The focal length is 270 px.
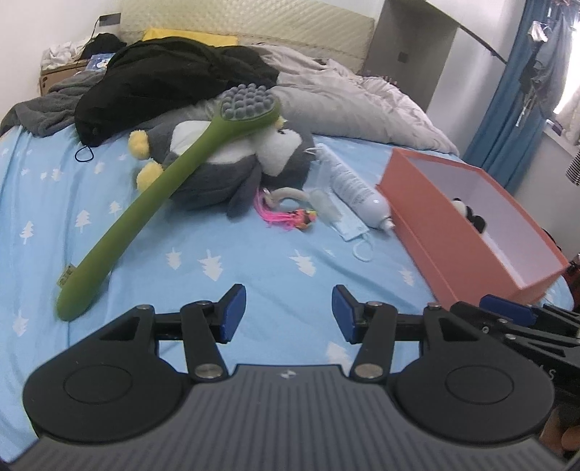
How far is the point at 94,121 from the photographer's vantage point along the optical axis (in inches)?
17.50

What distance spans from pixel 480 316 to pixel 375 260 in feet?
0.795

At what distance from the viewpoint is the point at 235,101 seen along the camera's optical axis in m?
0.382

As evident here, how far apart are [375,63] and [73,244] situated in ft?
7.450

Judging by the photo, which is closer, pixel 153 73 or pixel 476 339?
pixel 476 339

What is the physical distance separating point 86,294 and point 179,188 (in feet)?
0.589

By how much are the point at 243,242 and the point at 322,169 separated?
203 mm

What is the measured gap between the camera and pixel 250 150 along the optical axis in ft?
1.353

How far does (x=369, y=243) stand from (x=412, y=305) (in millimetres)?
128

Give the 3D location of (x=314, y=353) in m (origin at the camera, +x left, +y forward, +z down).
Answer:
(-0.026, 0.264, 0.133)

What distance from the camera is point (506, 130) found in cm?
168.4

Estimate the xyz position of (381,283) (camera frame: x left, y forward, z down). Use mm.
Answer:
(-129, 363, 79)

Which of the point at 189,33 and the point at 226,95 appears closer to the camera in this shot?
the point at 226,95

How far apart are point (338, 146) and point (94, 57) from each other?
1556mm

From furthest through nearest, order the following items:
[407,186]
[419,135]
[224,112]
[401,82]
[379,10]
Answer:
[401,82] → [379,10] → [419,135] → [407,186] → [224,112]

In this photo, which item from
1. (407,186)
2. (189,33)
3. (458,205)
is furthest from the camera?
(189,33)

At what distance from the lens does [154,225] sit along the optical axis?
0.350 meters

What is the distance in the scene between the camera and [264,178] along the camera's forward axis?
0.447 metres

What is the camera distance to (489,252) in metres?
0.272

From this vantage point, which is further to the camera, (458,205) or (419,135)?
(419,135)

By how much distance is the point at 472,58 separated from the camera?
1441 millimetres

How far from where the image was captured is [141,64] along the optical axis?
46.2cm

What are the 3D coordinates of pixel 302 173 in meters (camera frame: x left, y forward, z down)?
(-0.022, 0.461, -0.094)
